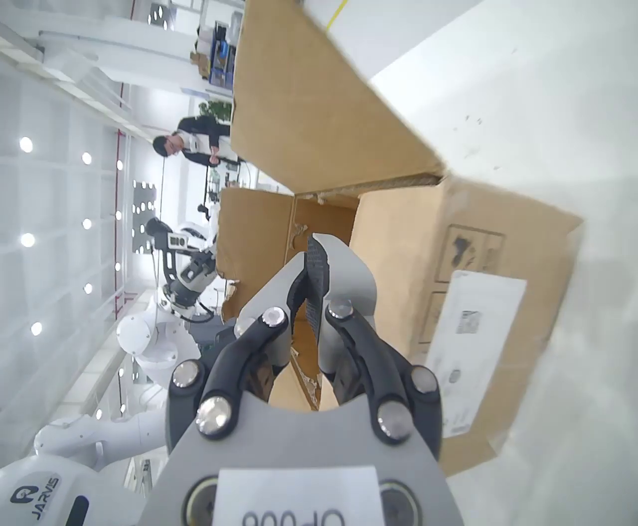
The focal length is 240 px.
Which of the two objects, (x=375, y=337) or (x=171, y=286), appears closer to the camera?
(x=375, y=337)

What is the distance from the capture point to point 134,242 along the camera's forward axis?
6.134m

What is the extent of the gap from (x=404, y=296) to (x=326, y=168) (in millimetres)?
118

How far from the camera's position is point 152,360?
43.2cm

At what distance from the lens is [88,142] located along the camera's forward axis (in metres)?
4.899

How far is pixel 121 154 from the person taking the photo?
5.945 metres

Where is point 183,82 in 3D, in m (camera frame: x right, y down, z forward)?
(-2.479, -3.188, 4.414)

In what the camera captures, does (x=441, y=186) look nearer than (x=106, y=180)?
Yes

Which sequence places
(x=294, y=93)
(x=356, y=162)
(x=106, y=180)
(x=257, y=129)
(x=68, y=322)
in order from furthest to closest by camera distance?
(x=106, y=180) → (x=68, y=322) → (x=257, y=129) → (x=356, y=162) → (x=294, y=93)

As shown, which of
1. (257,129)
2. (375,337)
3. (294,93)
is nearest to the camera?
(375,337)

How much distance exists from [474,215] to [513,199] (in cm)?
3.2

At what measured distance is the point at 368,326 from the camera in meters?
0.082

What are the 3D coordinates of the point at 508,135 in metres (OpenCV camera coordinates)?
(0.196, -0.115, 0.229)

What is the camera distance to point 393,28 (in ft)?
4.654

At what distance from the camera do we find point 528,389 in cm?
19.6

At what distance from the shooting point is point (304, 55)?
0.096m

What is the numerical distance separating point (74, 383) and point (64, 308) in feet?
4.906

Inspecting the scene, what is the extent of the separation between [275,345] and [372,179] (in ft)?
0.423

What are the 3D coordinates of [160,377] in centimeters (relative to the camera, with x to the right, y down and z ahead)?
(-30.1, 25.1, 45.3)

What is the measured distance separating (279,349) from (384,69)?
0.541m

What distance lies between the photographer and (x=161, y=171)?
20.271 ft

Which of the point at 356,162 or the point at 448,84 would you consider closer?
the point at 356,162

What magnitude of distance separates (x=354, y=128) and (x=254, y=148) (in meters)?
0.159
